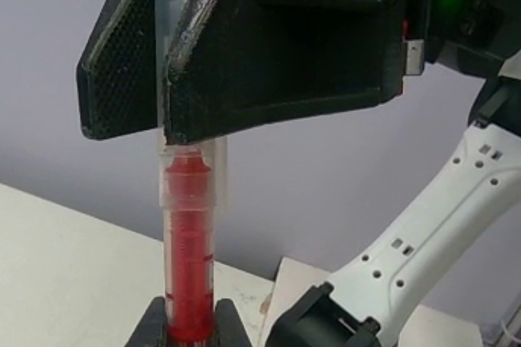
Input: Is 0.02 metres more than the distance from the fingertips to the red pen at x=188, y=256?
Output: No.
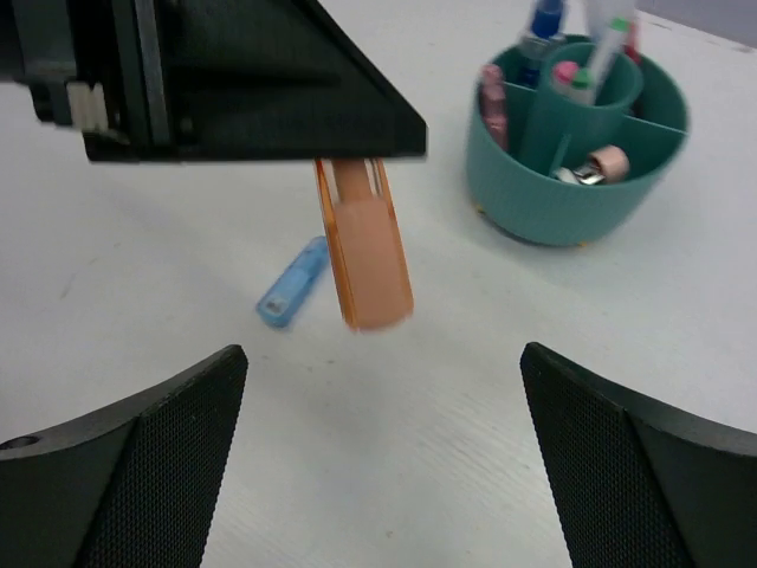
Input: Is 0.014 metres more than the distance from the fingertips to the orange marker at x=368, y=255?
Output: No.
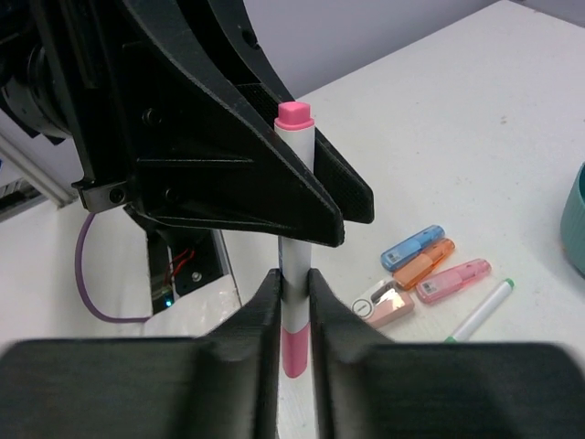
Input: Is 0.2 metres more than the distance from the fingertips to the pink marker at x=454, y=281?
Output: No.
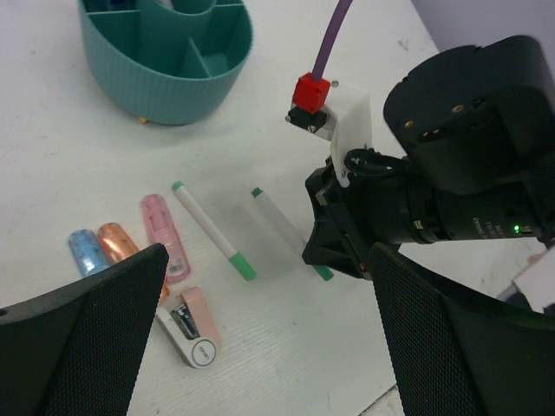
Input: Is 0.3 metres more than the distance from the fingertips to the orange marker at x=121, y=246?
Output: Yes.
